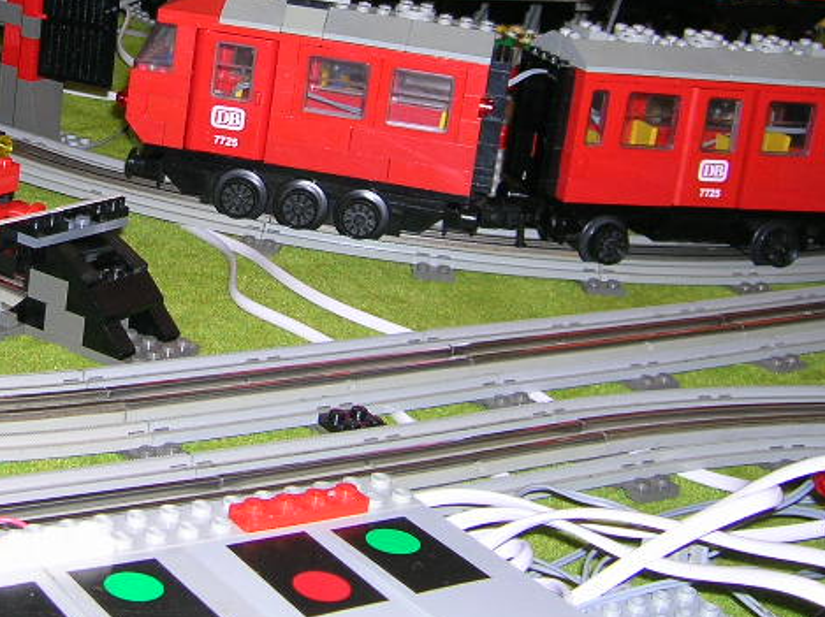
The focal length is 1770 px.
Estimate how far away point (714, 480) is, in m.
0.505
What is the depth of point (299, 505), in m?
0.396
